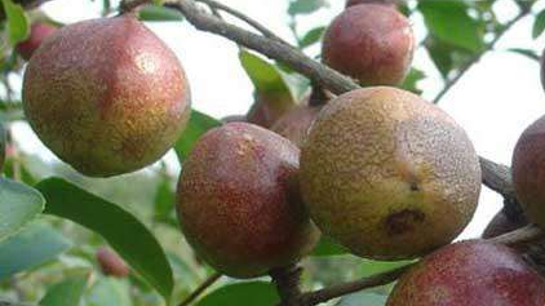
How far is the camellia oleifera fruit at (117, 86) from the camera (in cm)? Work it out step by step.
Edge pixels: (21, 95), (191, 95)
True span ~ 3.7 cm
Span in pixels = 191 - 21 = 170 px
Focal length ~ 1200 px
Depth = focal length * true span / span in pixels = 1200 * 3.7 / 170 = 26.1 cm
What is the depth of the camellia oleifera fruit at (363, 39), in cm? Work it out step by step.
Edge pixels: (322, 44), (415, 44)
True span ~ 2.7 cm
Span in pixels = 415 - 322 = 93 px
Depth = focal length * true span / span in pixels = 1200 * 2.7 / 93 = 34.8 cm
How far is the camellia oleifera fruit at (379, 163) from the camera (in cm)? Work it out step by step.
Edge pixels: (299, 173), (481, 173)
True span ~ 3.6 cm
Span in pixels = 481 - 299 = 182 px
Depth = focal length * true span / span in pixels = 1200 * 3.6 / 182 = 23.7 cm
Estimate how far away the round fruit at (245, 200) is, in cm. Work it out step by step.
Edge pixels: (245, 122), (245, 278)
True span ~ 3.4 cm
Span in pixels = 278 - 122 = 156 px
Depth = focal length * true span / span in pixels = 1200 * 3.4 / 156 = 26.2 cm
